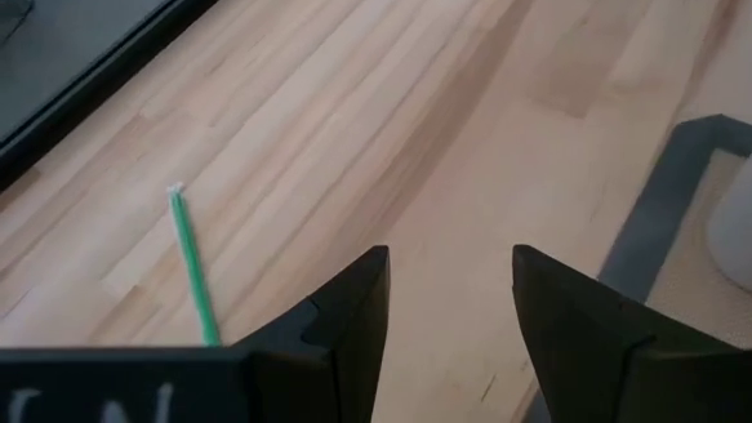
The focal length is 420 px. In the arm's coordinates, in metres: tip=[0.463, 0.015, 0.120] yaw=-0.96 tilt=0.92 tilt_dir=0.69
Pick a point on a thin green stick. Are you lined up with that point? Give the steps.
Thin green stick: pixel (194, 268)
Where the gripper would land if lowered straight down: (461, 359)
Error right in the image ≈ -0.159 m
Error up in the image ≈ 0.055 m
Image right, in the arm's axes = (cos(yaw), sin(yaw)) = (cos(-0.96), sin(-0.96)) = (0.574, -0.819)
Image up, in the arm's axes = (-sin(yaw), cos(yaw)) = (0.819, 0.574)
Move = error right × image right + error up × image up = -0.159 × (0.574, -0.819) + 0.055 × (0.819, 0.574) = (-0.046, 0.162) m
Goal = tip + move = (0.463, 0.015) + (-0.046, 0.162) = (0.417, 0.177) m
Length of the move = √((-0.046)² + 0.162²) = 0.168 m
Lined up (within 0.02 m)? 0.168 ≥ 0.02, so no
